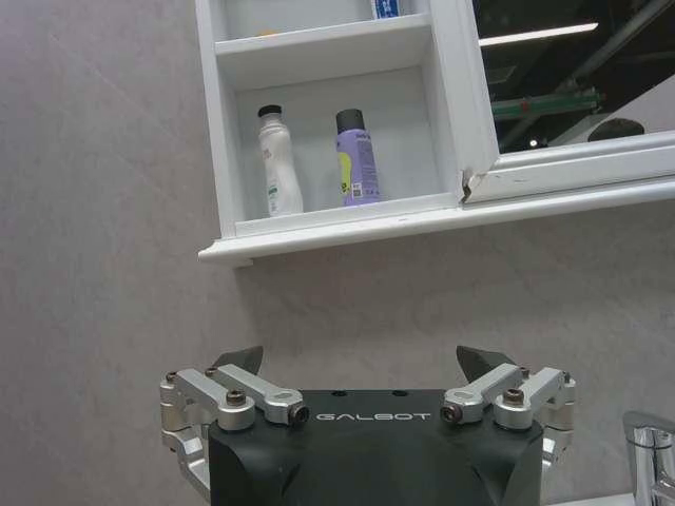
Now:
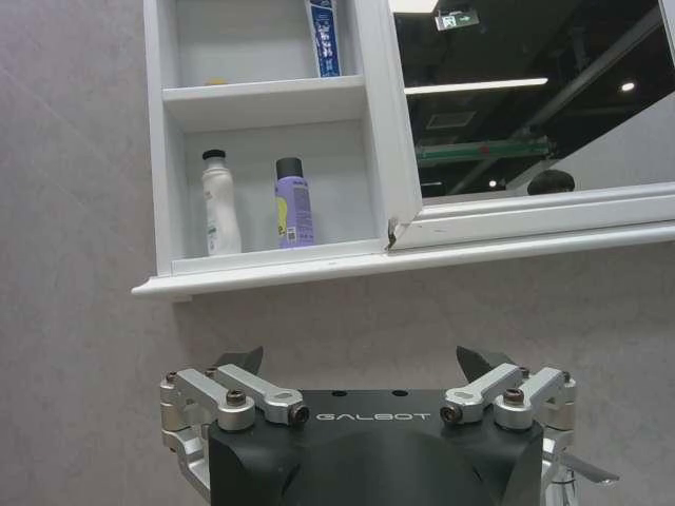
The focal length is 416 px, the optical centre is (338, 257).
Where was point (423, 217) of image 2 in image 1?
[500, 166]
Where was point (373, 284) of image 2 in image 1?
[440, 242]
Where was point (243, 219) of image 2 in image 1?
[300, 179]
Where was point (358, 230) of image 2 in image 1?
[421, 186]
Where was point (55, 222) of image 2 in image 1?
[113, 191]
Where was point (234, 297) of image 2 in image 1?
[295, 261]
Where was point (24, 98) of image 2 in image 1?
[75, 65]
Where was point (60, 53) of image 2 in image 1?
[106, 15]
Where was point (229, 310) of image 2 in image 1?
[290, 274]
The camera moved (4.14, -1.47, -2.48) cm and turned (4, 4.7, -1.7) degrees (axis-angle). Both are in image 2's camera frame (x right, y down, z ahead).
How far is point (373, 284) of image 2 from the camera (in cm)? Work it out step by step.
Match in image 1: (440, 242)
Lens distortion: small
Without the rotation = (440, 242) rotated by (-4, -4.7, 1.7) degrees = (404, 274)
Parallax in x = 404 - 373 = 31 px
Pixels from centre = 404 - 338 = 66 px
Depth = (focal length * move right - pixels from centre * move ahead) / parallax = (416 * 4.14 - 66 * (-2.48)) / 31 = (1722.24 - (-163.68)) / 31 = 1885.92 / 31 = 60.8 cm
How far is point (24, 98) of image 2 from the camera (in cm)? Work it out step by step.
Match in image 1: (75, 65)
Lens distortion: small
Without the rotation = (75, 65) rotated by (-4, -4.7, 1.7) degrees = (39, 81)
Parallax in y = 81 - 98 = -17 px
Pixels from centre = 81 - 257 = -176 px
Depth = (focal length * move down - pixels from centre * move ahead) / parallax = (416 * (-1.47) - (-176) * (-2.48)) / (-17) = (-611.52 - 436.48) / (-17) = -1048 / (-17) = 61.6 cm
